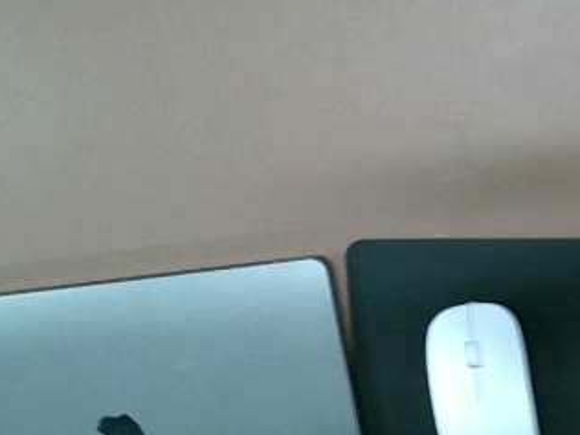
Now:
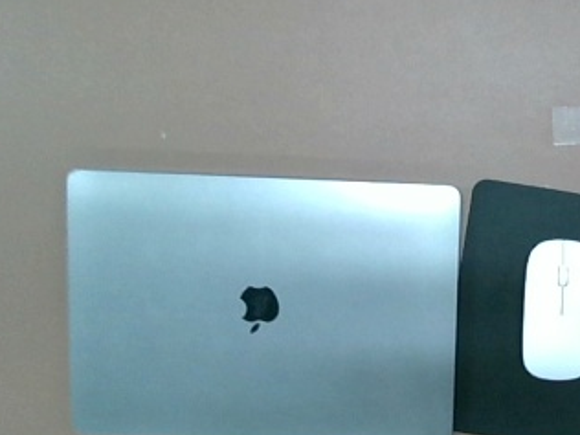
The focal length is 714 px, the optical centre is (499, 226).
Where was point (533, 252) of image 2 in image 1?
[431, 327]
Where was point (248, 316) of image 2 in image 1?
out of view
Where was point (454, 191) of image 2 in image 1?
[318, 265]
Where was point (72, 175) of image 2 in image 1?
out of view
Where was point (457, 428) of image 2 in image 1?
out of view
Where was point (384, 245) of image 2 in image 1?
[248, 344]
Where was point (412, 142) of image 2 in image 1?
[256, 209]
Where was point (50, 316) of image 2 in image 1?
out of view
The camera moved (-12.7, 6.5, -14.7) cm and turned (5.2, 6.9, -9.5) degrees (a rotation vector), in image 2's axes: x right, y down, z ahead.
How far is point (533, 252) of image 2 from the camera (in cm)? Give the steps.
In image 1: (431, 327)
Lens distortion: small
Corrected for the turn = (431, 327) rotated by (-5.2, -6.9, 9.5) degrees = (319, 376)
Parallax in x = 319 − 533 = -214 px
Pixels from centre = 319 − 499 = -180 px
Depth = (focal length × move right − pixels from centre × move ahead) / parallax = (714 × (-12.7) − (-180) × (-14.7)) / (-214) = (-9067.8 − 2646) / (-214) = -11713.8 / (-214) = 54.7 cm
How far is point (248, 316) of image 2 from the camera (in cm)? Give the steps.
In image 1: out of view, so can't triangulate
Depth ≈ 55.1 cm
